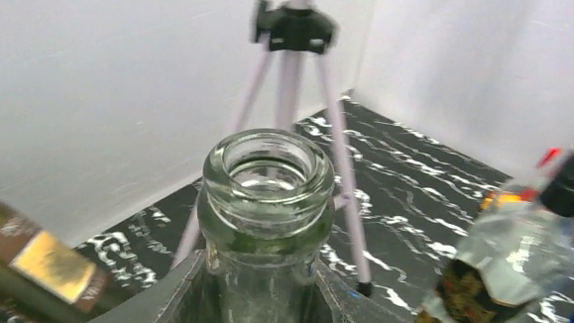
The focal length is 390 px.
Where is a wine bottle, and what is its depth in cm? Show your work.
Location: (516, 256)
Edge pixels: (484, 213), (551, 290)
Size in the image = √((551 − 484)² + (290 − 213)²) = 102 px
True size ≈ 7.8 cm
Distance from the camera = focal length × true size / size in the image = 390 × 7.8 / 102 = 29.8 cm
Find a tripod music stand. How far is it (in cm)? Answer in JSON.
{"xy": [295, 30], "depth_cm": 30.3}
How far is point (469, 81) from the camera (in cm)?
68.8
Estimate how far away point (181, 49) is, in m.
0.492
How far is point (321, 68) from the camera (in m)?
0.323
